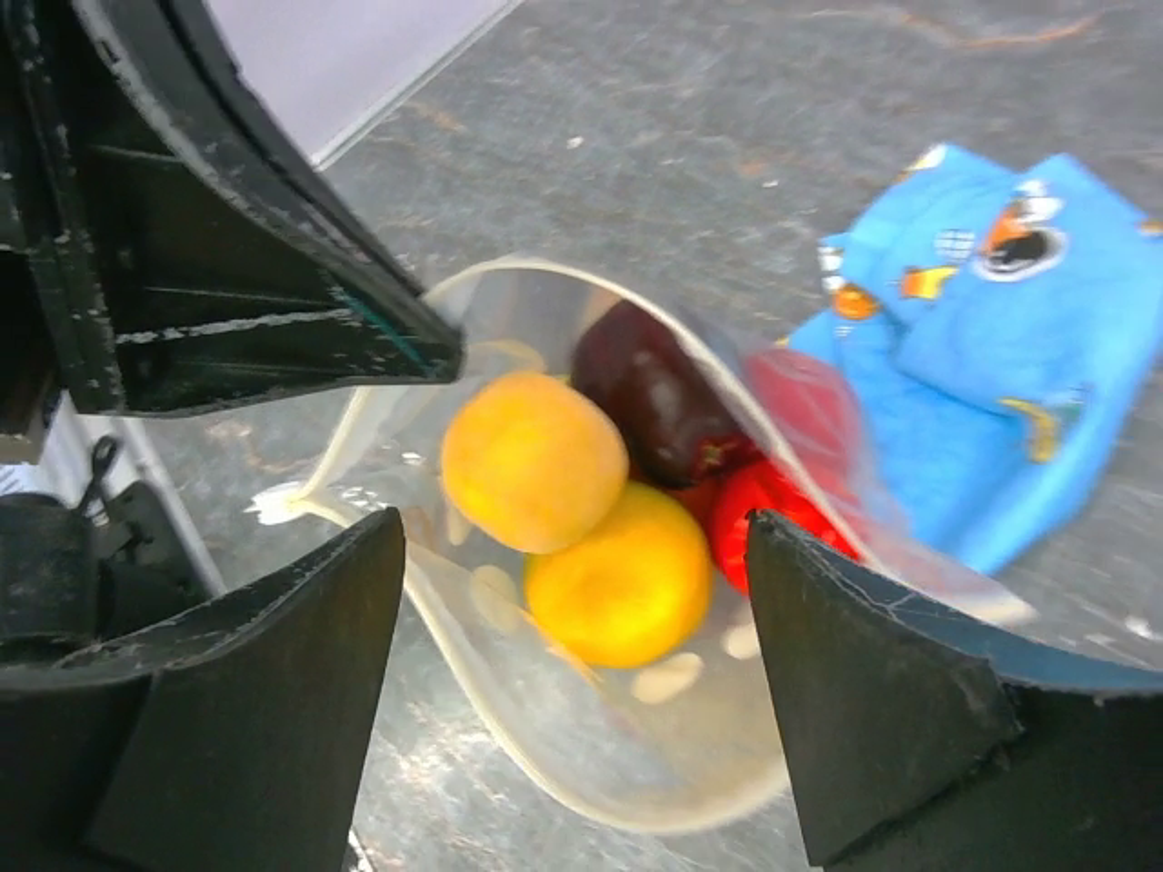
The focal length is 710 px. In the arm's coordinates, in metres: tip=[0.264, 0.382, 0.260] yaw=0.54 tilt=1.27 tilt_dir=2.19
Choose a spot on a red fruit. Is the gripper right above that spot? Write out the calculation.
Red fruit: at (631, 367)
Where the gripper would land: (659, 603)
Offset right in the image ≈ -0.006 m
Offset up in the image ≈ 0.092 m
Image right, in the arm's axes = (cos(yaw), sin(yaw)) = (cos(0.54), sin(0.54)) = (0.858, 0.514)
Image up, in the arm's axes = (-sin(yaw), cos(yaw)) = (-0.514, 0.858)
Move = offset right * image right + offset up * image up = -0.006 * (0.858, 0.514) + 0.092 * (-0.514, 0.858) = (-0.052, 0.076) m
Target = tip + move = (0.264, 0.382) + (-0.052, 0.076) = (0.212, 0.458) m
Distance to move = sqrt((-0.052)^2 + 0.076^2) = 0.092 m
Lined up (within 0.02 m)? 0.092 >= 0.02, so no
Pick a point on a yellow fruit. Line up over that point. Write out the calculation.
Yellow fruit: at (535, 464)
Where the gripper would land: (659, 603)
Offset right in the image ≈ -0.032 m
Offset up in the image ≈ 0.039 m
Image right, in the arm's axes = (cos(yaw), sin(yaw)) = (cos(0.54), sin(0.54)) = (0.858, 0.514)
Image up, in the arm's axes = (-sin(yaw), cos(yaw)) = (-0.514, 0.858)
Move = offset right * image right + offset up * image up = -0.032 * (0.858, 0.514) + 0.039 * (-0.514, 0.858) = (-0.048, 0.017) m
Target = tip + move = (0.264, 0.382) + (-0.048, 0.017) = (0.216, 0.399) m
Distance to move = sqrt((-0.048)^2 + 0.017^2) = 0.051 m
Lined up before moving (within 0.02 m)? 0.051 >= 0.02, so no
